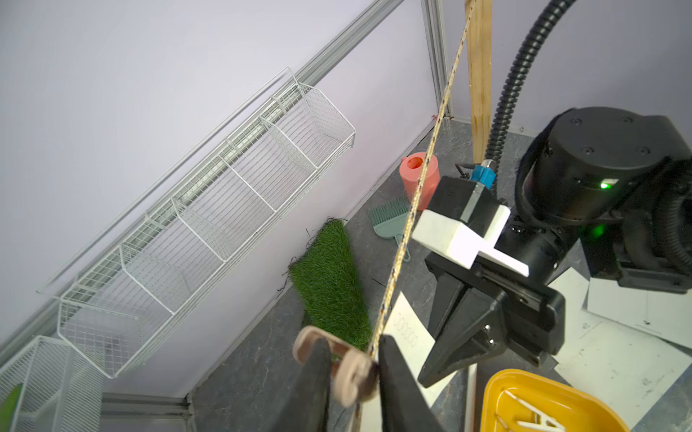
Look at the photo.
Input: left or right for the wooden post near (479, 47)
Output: right
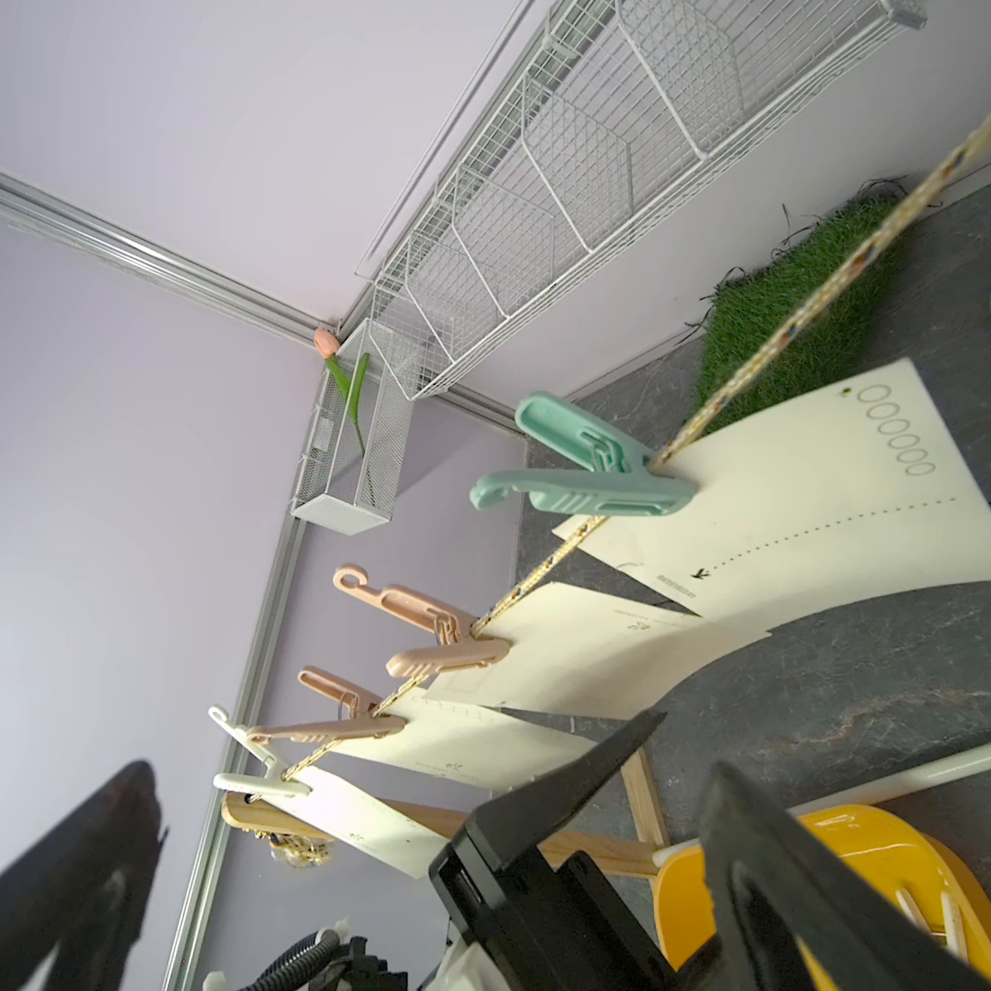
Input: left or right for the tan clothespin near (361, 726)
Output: left
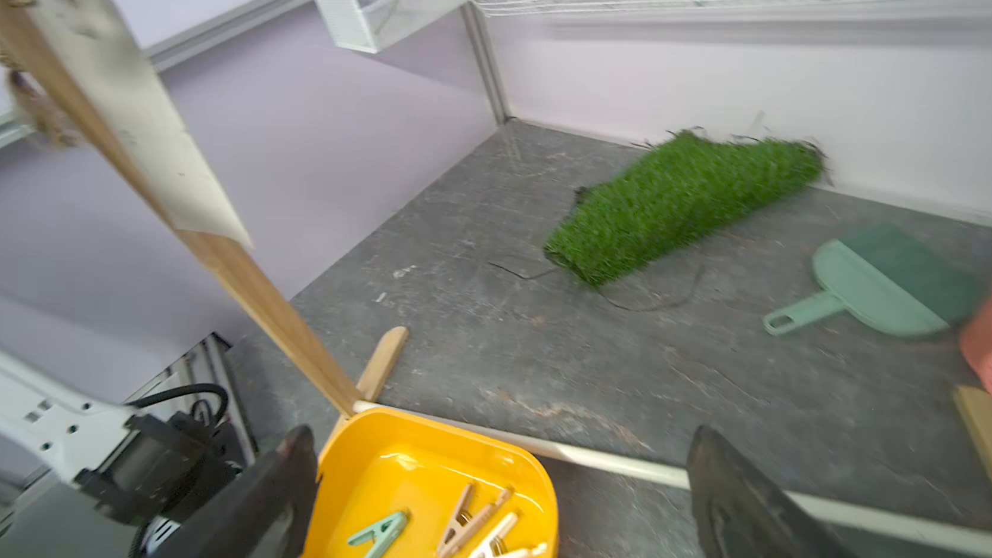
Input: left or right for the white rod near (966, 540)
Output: right
